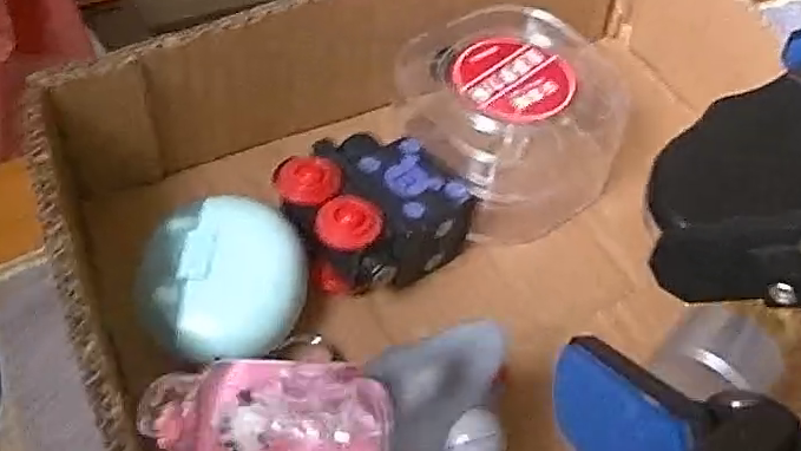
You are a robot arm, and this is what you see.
Q1. would the red label be more than 2 cm across
(Y/N)
A1. Y

Q2. How far is it from the red label located at (500, 76) over to the cardboard box located at (146, 129), in centimeters? Digits only.
A2. 12.1

Q3. Which is the more faraway one, the red label or the pink keychain bottle?
A3. red label

